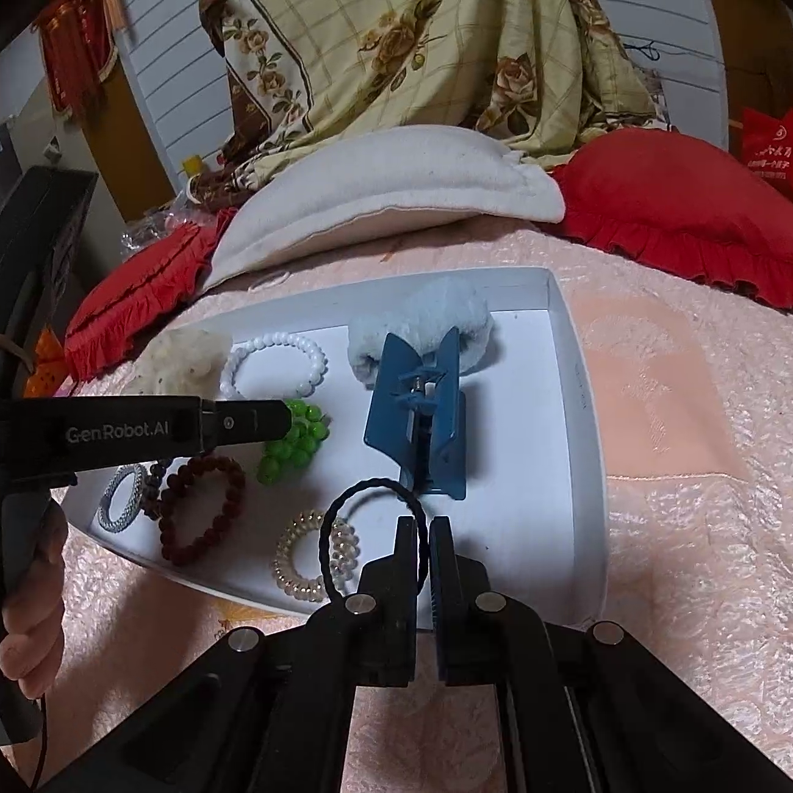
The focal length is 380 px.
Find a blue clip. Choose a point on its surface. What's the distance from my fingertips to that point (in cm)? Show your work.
Where the fingertips would meet: pixel (417, 537), depth ≈ 12.9 cm
Blue clip: pixel (416, 419), depth ≈ 15.6 cm
Forward = object depth − fingertip depth = 15.6 − 12.9 = 2.7 cm
Right of the fingertips ≈ 0.0 cm
Down from the fingertips ≈ -4.2 cm
Straight-line distance = √(forward² + right² + down²) = √(2.7² + 0.0² + (-4.2)²) = 5.0 cm
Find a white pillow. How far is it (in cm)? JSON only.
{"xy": [385, 183], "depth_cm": 29.3}
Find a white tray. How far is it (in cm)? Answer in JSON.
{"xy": [531, 516], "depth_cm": 14.9}
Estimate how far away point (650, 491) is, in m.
0.139
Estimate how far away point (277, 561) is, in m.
0.159
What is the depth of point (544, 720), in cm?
4.5
